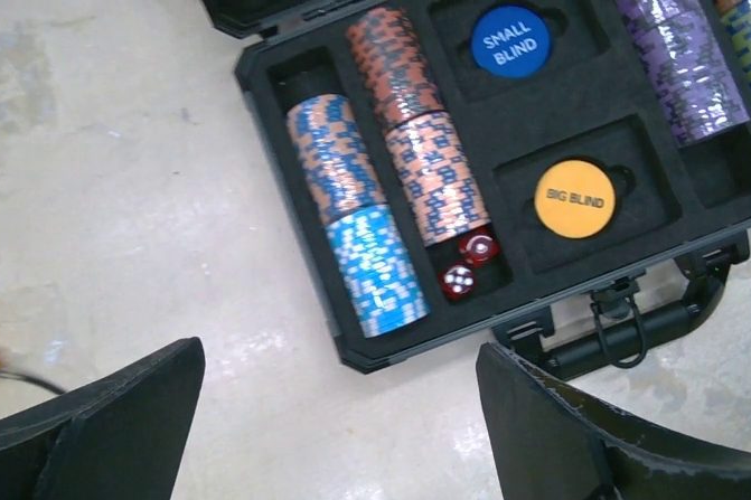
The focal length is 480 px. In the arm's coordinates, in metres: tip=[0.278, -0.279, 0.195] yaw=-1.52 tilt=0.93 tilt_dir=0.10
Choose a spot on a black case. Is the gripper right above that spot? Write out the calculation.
Black case: at (701, 190)
Where the gripper would land: (362, 333)
Offset right in the picture ≈ 0.208 m
Offset up in the picture ≈ 0.089 m
Picture right, in the arm's axes = (cos(yaw), sin(yaw)) = (cos(-1.52), sin(-1.52)) = (0.051, -0.999)
Picture up, in the arm's axes = (-sin(yaw), cos(yaw)) = (0.999, 0.051)
Move = offset right × picture right + offset up × picture up = 0.208 × (0.051, -0.999) + 0.089 × (0.999, 0.051) = (0.100, -0.203) m
Target = tip + move = (0.278, -0.279) + (0.100, -0.203) = (0.378, -0.482) m
Distance to move = √(0.100² + (-0.203)²) = 0.226 m
Lined up (within 0.02 m)? 0.226 ≥ 0.02, so no
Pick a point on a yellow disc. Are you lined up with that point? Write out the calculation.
Yellow disc: at (575, 198)
Where the gripper would land: (362, 333)
Offset right in the picture ≈ 0.128 m
Offset up in the picture ≈ 0.083 m
Picture right, in the arm's axes = (cos(yaw), sin(yaw)) = (cos(-1.52), sin(-1.52)) = (0.051, -0.999)
Picture up, in the arm's axes = (-sin(yaw), cos(yaw)) = (0.999, 0.051)
Move = offset right × picture right + offset up × picture up = 0.128 × (0.051, -0.999) + 0.083 × (0.999, 0.051) = (0.089, -0.124) m
Target = tip + move = (0.278, -0.279) + (0.089, -0.124) = (0.367, -0.403) m
Distance to move = √(0.089² + (-0.124)²) = 0.153 m
Lined up (within 0.02 m)? 0.153 ≥ 0.02, so no
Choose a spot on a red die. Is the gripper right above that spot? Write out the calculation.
Red die: at (477, 246)
Where the gripper would land: (362, 333)
Offset right in the picture ≈ 0.067 m
Offset up in the picture ≈ 0.052 m
Picture right, in the arm's axes = (cos(yaw), sin(yaw)) = (cos(-1.52), sin(-1.52)) = (0.051, -0.999)
Picture up, in the arm's axes = (-sin(yaw), cos(yaw)) = (0.999, 0.051)
Move = offset right × picture right + offset up × picture up = 0.067 × (0.051, -0.999) + 0.052 × (0.999, 0.051) = (0.055, -0.064) m
Target = tip + move = (0.278, -0.279) + (0.055, -0.064) = (0.333, -0.343) m
Distance to move = √(0.055² + (-0.064)²) = 0.084 m
Lined up (within 0.02 m)? 0.084 ≥ 0.02, so no
